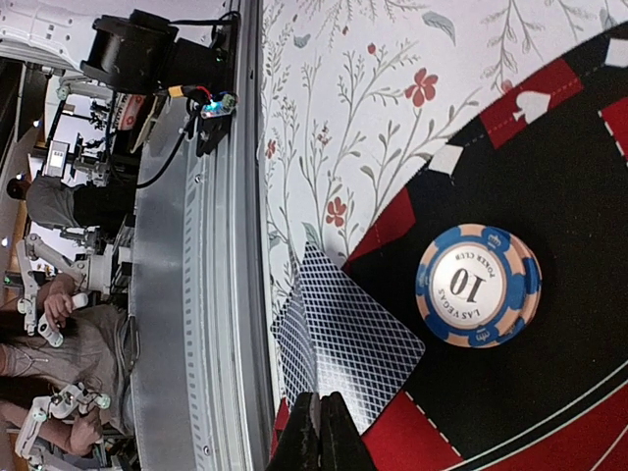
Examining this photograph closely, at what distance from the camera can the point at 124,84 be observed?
27.5 cm

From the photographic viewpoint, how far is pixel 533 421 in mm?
82

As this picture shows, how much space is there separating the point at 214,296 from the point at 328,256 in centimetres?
15.1

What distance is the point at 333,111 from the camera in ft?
0.62

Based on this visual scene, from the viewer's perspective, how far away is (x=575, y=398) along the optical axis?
7.3 cm

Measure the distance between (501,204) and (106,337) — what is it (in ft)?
3.43

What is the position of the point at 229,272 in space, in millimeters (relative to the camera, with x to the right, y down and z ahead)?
(-70, 32, 265)

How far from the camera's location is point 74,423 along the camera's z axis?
658mm

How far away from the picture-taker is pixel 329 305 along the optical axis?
155mm

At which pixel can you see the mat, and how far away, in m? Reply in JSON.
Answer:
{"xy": [549, 383], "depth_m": 0.081}

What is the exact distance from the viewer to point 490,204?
0.11 meters

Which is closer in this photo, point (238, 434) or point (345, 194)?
point (345, 194)

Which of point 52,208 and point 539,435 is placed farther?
point 52,208

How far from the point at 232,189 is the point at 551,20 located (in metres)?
0.26

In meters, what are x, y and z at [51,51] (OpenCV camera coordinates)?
(-0.284, -0.195, 0.243)

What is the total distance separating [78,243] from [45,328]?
91.98 inches

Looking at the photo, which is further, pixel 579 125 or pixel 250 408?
pixel 250 408

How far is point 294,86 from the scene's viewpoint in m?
0.23
